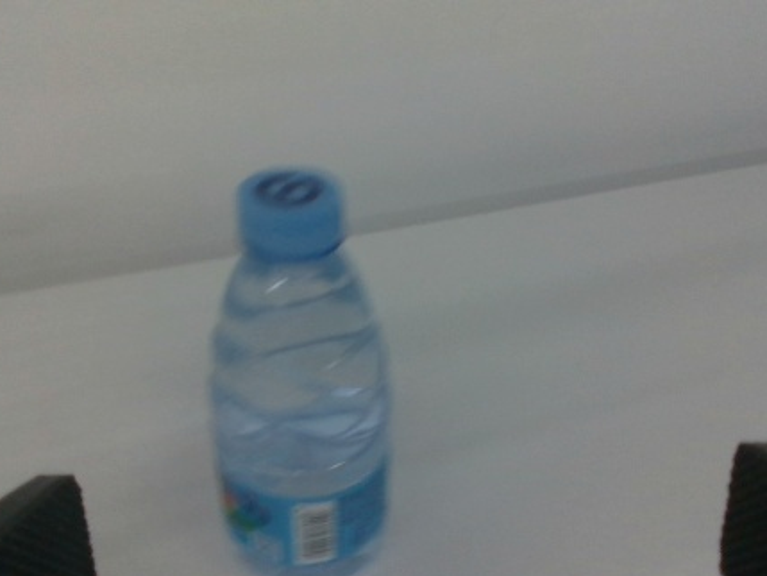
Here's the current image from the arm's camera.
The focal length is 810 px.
What would you say the width of the blue cap is? Round it. 1 inch.
How far from the camera would you say the bottle is? Round it. 10 inches.
